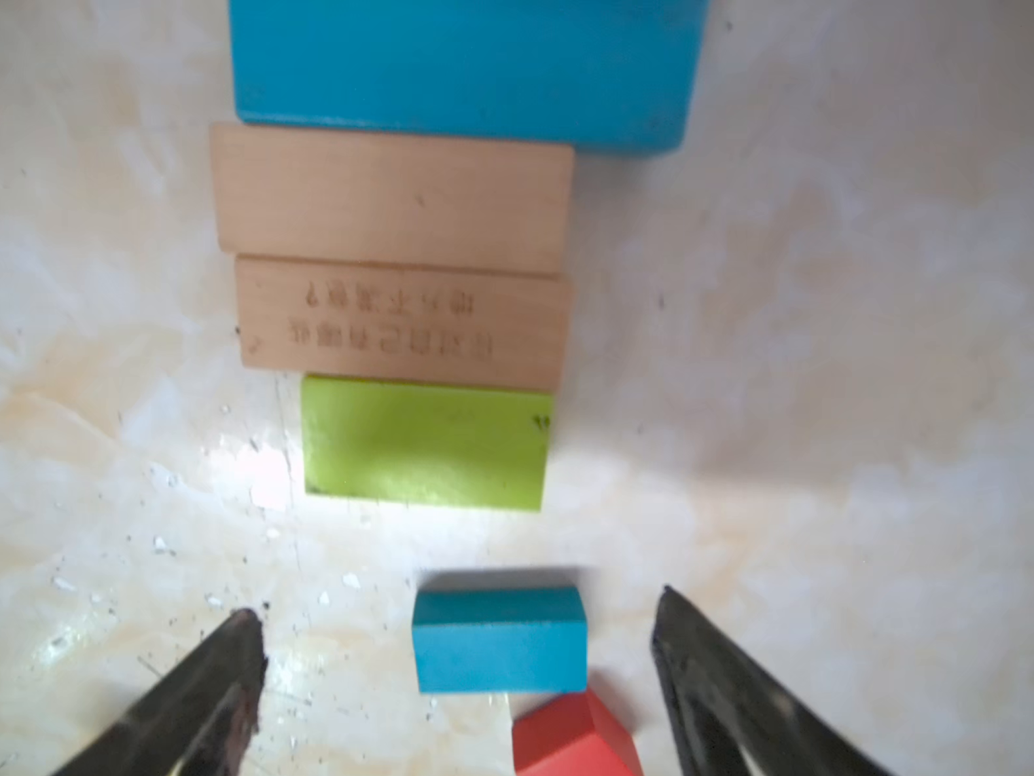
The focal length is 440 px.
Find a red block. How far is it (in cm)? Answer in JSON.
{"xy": [575, 745], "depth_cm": 13.6}
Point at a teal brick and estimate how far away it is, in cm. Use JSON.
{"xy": [499, 639], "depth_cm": 12.6}
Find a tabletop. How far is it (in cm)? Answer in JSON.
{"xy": [868, 340], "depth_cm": 11.1}
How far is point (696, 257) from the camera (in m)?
0.11
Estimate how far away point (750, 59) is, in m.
0.10
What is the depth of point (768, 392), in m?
0.12
